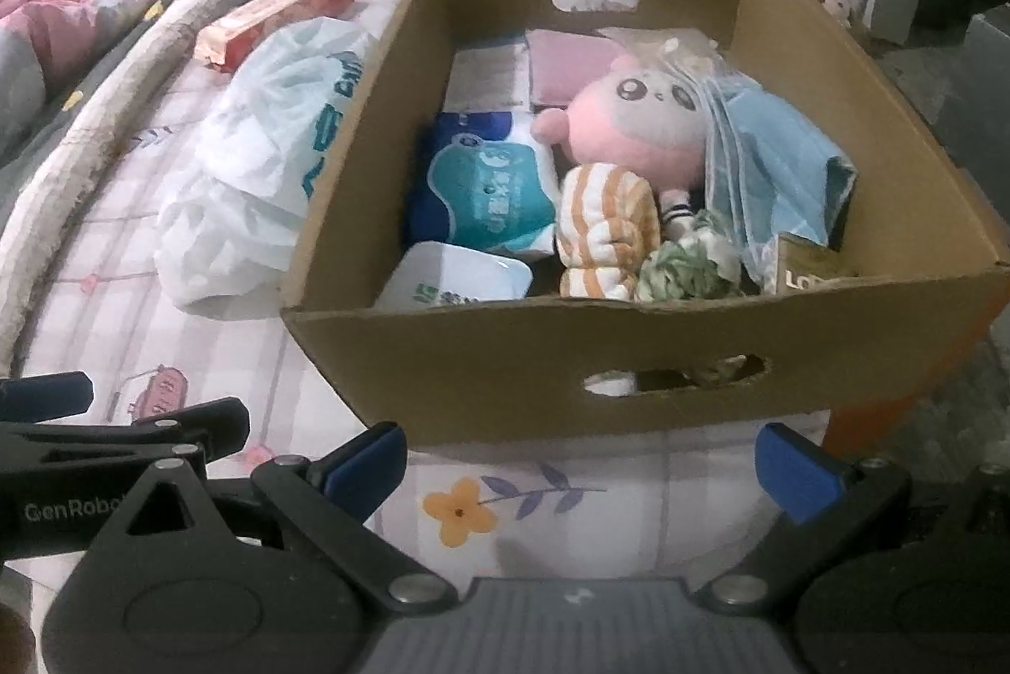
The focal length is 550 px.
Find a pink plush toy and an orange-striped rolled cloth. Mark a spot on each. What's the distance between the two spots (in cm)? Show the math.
Pink plush toy: at (638, 121), depth: about 30.4 cm
Orange-striped rolled cloth: at (608, 227), depth: about 26.4 cm
Gap in the image plane: about 7.1 cm
Depth gap = 30.4 - 26.4 = 4.0 cm
Total distance = sqrt(gap in the image plane^2 + depth gap^2) = sqrt(7.1^2 + 4.0^2) = 8.1 cm
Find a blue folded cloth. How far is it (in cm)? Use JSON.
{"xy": [784, 161], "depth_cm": 33.0}
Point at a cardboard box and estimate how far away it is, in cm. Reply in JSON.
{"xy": [689, 359], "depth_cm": 20.6}
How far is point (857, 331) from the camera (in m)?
0.200
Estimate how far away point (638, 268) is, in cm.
26.7
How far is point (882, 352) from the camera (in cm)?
21.8
